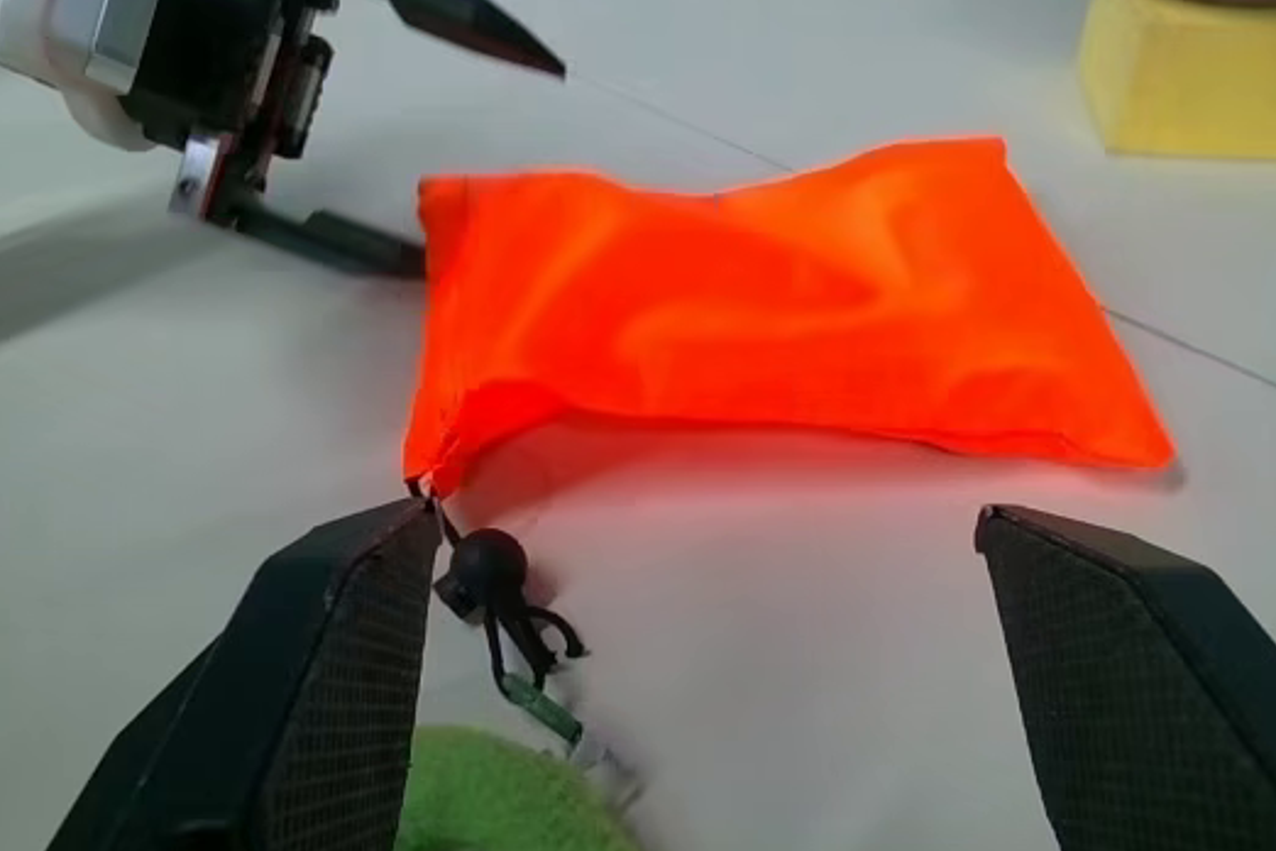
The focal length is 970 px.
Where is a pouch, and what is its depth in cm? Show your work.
Position in the image: (805, 299)
Endpoints: (423, 329), (1100, 303)
Size in the image = sqrt((1100 - 423)**2 + (329 - 303)**2) = 677 px
Actual size ~ 17.6 cm
Depth = focal length * actual size / size in the image = 970 * 17.6 / 677 = 25.2 cm
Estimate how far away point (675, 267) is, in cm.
25.7
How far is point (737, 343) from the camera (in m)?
0.24
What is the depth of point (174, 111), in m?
0.25
